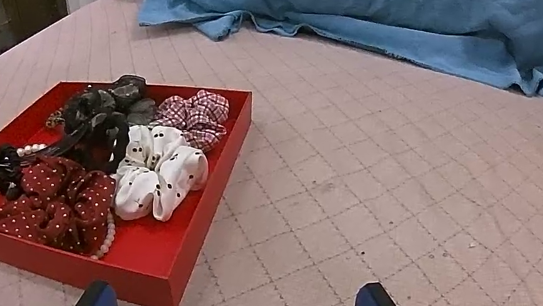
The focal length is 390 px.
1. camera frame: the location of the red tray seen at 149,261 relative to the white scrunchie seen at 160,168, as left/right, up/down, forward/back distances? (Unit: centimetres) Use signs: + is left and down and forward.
(0, 6, -2)
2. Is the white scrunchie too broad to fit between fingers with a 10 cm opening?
No.
